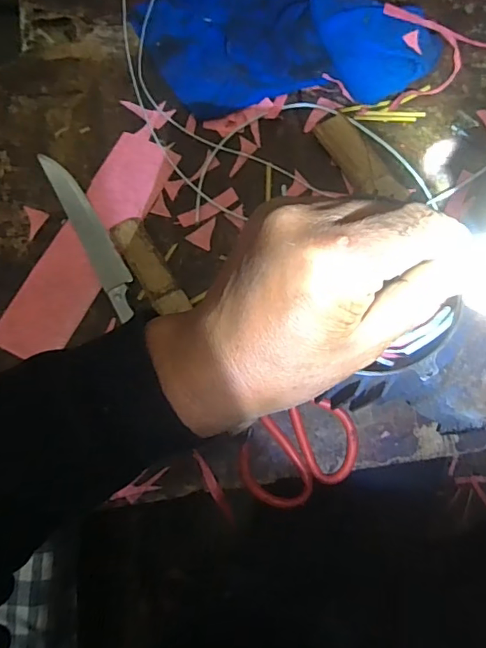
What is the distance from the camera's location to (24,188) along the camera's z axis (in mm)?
555

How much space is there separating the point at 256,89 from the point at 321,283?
46.7 cm

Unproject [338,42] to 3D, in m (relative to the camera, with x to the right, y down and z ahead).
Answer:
(0.108, -0.318, 0.540)

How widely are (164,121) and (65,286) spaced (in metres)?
0.219

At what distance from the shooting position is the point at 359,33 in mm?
538

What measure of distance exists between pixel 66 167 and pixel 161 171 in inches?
4.10

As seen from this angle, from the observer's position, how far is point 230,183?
0.550 meters

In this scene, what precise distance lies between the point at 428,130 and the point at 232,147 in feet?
0.760

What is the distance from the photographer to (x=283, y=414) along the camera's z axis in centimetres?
48.6

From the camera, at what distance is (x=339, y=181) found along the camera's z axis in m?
0.543

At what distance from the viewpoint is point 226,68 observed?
0.574 m

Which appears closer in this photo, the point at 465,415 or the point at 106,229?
the point at 465,415

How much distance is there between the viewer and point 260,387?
0.211m

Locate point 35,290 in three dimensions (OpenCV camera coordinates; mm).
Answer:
(-212, -35, 526)

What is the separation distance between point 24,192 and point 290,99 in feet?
1.051

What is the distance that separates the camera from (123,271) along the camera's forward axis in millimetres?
521

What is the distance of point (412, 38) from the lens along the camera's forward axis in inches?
21.43

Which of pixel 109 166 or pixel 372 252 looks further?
pixel 109 166

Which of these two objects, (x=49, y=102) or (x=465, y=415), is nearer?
(x=465, y=415)

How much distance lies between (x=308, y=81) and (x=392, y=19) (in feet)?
0.376

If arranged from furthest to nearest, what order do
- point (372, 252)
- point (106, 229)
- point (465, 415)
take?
point (106, 229)
point (465, 415)
point (372, 252)

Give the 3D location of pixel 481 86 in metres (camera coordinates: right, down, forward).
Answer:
(0.291, -0.289, 0.574)

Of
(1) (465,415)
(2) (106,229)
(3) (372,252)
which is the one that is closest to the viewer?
(3) (372,252)
